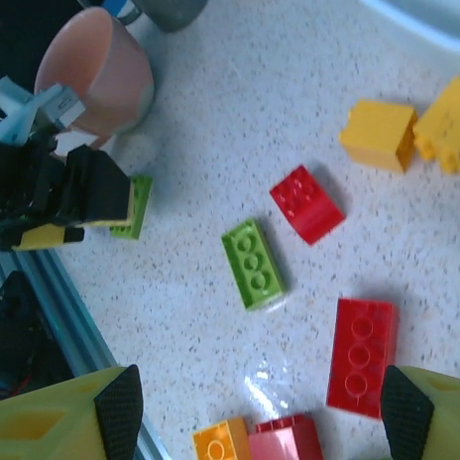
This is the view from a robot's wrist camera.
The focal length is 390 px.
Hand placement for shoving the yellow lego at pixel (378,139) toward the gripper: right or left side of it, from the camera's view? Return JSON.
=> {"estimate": "right"}
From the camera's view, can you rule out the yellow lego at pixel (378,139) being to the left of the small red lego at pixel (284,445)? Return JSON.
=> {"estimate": "yes"}
